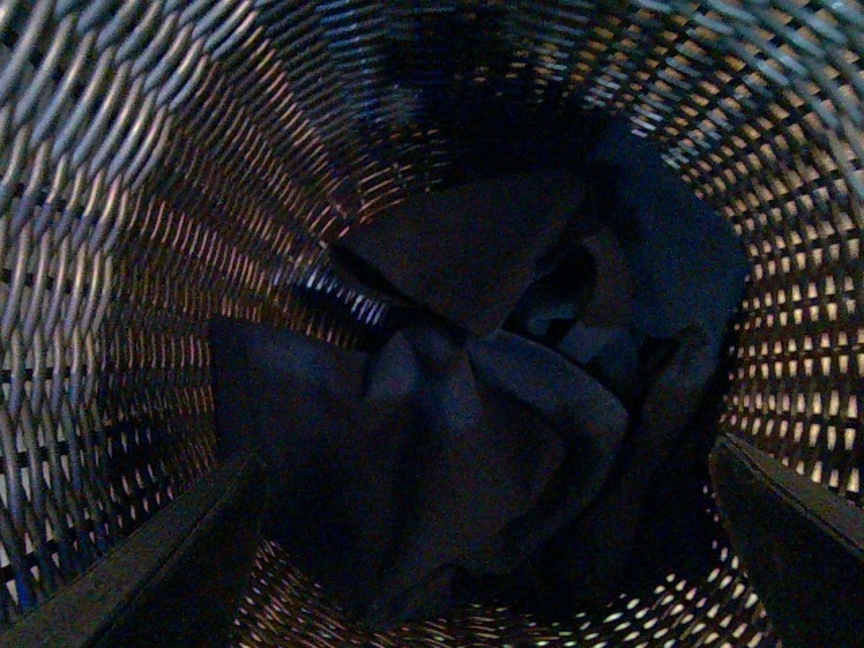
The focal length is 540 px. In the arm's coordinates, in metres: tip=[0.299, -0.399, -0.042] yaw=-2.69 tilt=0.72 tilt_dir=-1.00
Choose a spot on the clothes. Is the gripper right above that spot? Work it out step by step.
Clothes: at (473, 407)
Going straight down, the gripper lands at: (482, 438)
Error right in the picture ≈ -0.005 m
Error up in the picture ≈ 0.016 m
Picture right, in the arm's axes = (cos(yaw), sin(yaw)) = (cos(-2.69), sin(-2.69)) = (-0.900, -0.436)
Picture up, in the arm's axes = (-sin(yaw), cos(yaw)) = (0.436, -0.900)
Move = error right * picture right + error up * picture up = -0.005 * (-0.900, -0.436) + 0.016 * (0.436, -0.900) = (0.011, -0.012) m
Target = tip + move = (0.299, -0.399) + (0.011, -0.012) = (0.310, -0.411) m
Length of the move = sqrt(0.011^2 + (-0.012)^2) = 0.016 m
Lined up (within 0.02 m)? 0.016 < 0.02, so yes
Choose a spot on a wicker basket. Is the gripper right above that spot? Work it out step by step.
Wicker basket: at (123, 203)
Going straight down, the gripper lands at: (482, 438)
Error right in the picture ≈ -0.148 m
Error up in the picture ≈ 0.094 m
Picture right, in the arm's axes = (cos(yaw), sin(yaw)) = (cos(-2.69), sin(-2.69)) = (-0.900, -0.436)
Picture up, in the arm's axes = (-sin(yaw), cos(yaw)) = (0.436, -0.900)
Move = error right * picture right + error up * picture up = -0.148 * (-0.900, -0.436) + 0.094 * (0.436, -0.900) = (0.174, -0.020) m
Target = tip + move = (0.299, -0.399) + (0.174, -0.020) = (0.473, -0.419) m
Length of the move = sqrt(0.174^2 + (-0.020)^2) = 0.175 m
Lined up (within 0.02 m)? 0.175 >= 0.02, so no
